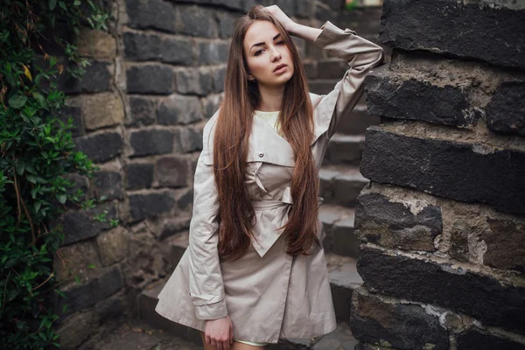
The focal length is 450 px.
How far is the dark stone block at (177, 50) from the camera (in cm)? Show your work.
Edges: (161, 52), (193, 52)
Real size ≈ 22.6 cm
Size in pixels = 193 - 161 = 32 px
Distance = focal length × real size / size in pixels = 450 × 22.6 / 32 = 317.8 cm
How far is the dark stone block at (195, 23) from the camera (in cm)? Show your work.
Edges: (179, 24), (215, 24)
Real size ≈ 26.8 cm
Size in pixels = 215 - 179 = 36 px
Distance = focal length × real size / size in pixels = 450 × 26.8 / 36 = 335.0 cm
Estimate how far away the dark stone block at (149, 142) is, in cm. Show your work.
Edges: (130, 144), (174, 139)
Real size ≈ 29.9 cm
Size in pixels = √((174 - 130)² + (144 - 139)²) = 44 px
Distance = focal length × real size / size in pixels = 450 × 29.9 / 44 = 305.8 cm
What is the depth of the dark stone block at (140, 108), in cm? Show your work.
Edges: (142, 96), (142, 125)
Real size ≈ 18.9 cm
Size in pixels = 125 - 96 = 29 px
Distance = focal length × real size / size in pixels = 450 × 18.9 / 29 = 293.3 cm
